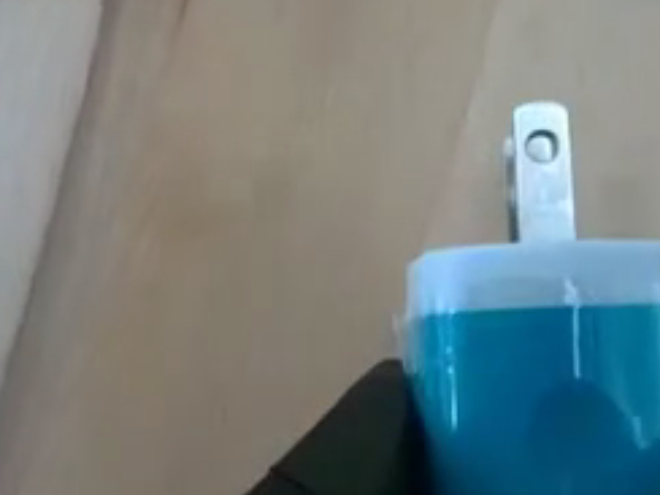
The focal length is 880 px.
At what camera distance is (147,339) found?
11.6 cm

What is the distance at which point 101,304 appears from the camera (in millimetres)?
118

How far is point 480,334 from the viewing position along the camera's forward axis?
7.9 cm

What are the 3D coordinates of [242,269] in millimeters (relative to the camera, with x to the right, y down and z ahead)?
(-11, 3, 115)

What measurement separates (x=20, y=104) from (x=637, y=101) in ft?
0.269

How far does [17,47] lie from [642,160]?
8.5cm

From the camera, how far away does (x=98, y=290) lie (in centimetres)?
11.8

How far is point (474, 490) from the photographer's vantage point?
0.078 meters

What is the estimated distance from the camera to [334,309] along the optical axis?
11.1 centimetres

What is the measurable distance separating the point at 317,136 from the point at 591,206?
0.036m

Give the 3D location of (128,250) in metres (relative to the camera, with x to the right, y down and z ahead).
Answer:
(-0.025, 0.000, 0.118)

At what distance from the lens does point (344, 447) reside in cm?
8.0

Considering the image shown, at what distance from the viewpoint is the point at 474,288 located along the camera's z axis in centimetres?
8.0

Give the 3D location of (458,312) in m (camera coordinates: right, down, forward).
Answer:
(0.012, 0.006, 0.081)

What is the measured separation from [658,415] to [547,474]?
0.46 inches

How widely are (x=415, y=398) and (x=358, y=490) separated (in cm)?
1.9

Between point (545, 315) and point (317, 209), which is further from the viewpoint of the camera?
point (317, 209)

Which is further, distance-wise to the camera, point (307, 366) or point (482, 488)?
point (307, 366)

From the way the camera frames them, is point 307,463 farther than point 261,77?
No

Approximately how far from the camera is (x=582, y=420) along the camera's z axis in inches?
2.98
